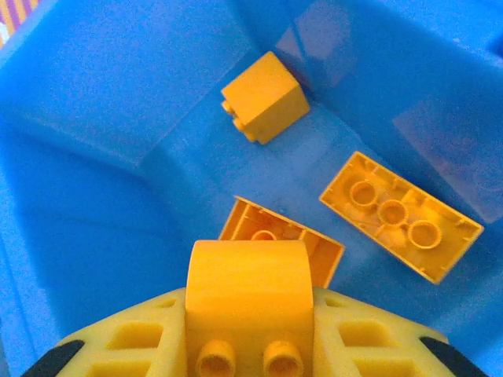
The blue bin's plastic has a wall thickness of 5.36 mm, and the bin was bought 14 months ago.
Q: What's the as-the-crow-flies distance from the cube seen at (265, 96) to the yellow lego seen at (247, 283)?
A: 12.4 cm
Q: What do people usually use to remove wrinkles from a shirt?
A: a clothes iron
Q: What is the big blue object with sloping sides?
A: a plastic bin
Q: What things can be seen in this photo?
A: toy bricks, a bin, gripper fingers
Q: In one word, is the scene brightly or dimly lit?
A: brightly
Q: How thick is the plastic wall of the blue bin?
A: The blue bin's plastic wall is 5.36 mm thick.
